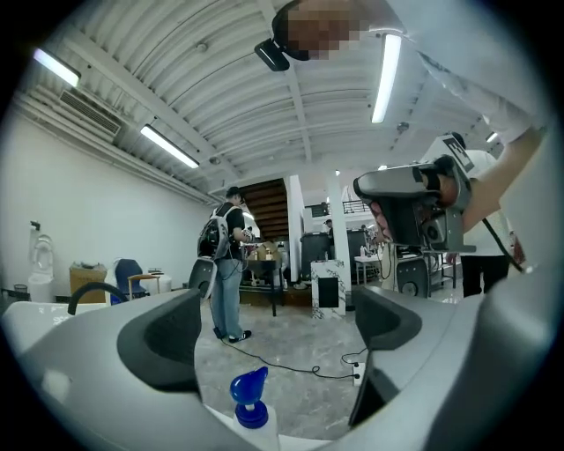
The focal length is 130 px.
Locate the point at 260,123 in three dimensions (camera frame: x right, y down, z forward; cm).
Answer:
(-33.2, -157.9, 179.3)

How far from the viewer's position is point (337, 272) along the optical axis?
5.640 feet

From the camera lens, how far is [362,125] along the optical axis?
181.0 centimetres

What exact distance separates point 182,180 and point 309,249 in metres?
3.356

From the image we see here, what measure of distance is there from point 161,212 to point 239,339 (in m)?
3.229

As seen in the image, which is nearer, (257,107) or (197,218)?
(257,107)

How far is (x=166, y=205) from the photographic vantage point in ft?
8.865

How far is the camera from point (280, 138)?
2.126 metres

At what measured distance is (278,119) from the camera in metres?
1.747

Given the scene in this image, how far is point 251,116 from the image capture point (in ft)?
5.393

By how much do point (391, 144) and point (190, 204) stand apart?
534.8 cm

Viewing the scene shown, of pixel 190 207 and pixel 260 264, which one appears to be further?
pixel 190 207

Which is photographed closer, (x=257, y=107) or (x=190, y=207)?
(x=257, y=107)

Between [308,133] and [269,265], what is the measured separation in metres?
2.320

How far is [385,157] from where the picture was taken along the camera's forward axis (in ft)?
7.185

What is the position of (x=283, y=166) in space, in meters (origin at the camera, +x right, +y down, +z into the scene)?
(0.038, -1.212, 2.652)

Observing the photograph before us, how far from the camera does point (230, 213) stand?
119.6cm
